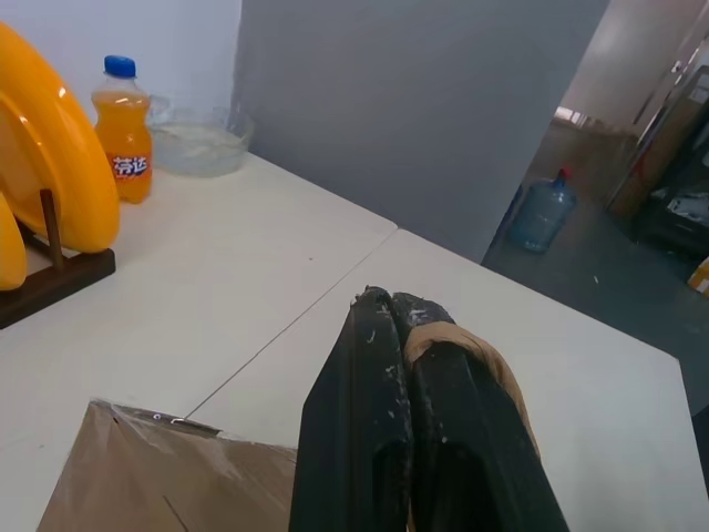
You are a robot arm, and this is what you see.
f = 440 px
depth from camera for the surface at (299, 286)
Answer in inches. It's roughly 18.8 inches from the lens.
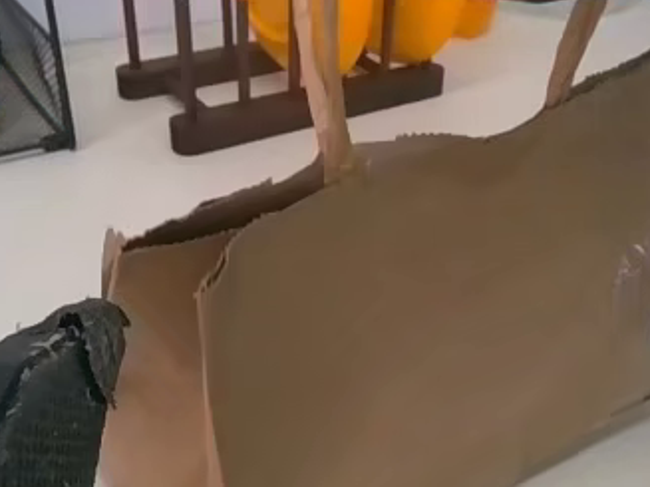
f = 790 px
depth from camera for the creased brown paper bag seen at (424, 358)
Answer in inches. It's roughly 8.4 inches from the lens.
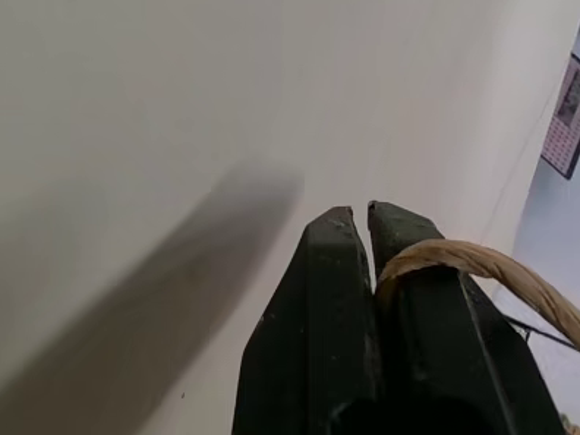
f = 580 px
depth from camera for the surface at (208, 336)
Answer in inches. It's roughly 4.0 inches from the lens.
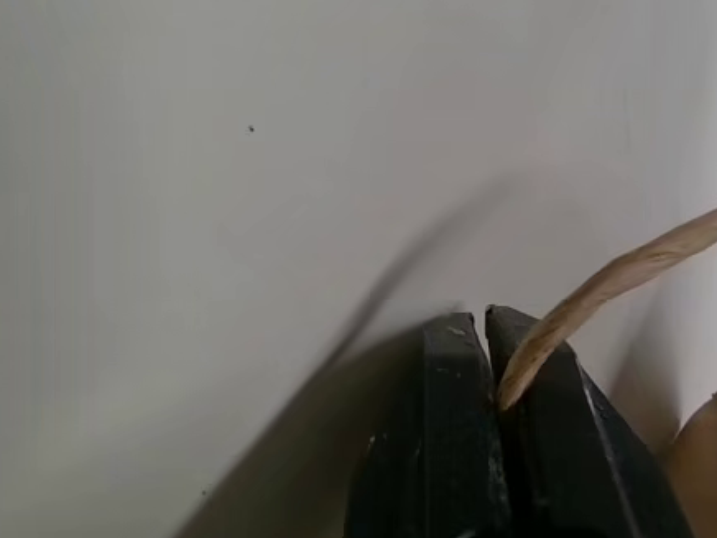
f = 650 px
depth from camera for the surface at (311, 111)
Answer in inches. It's roughly 3.1 inches from the lens.
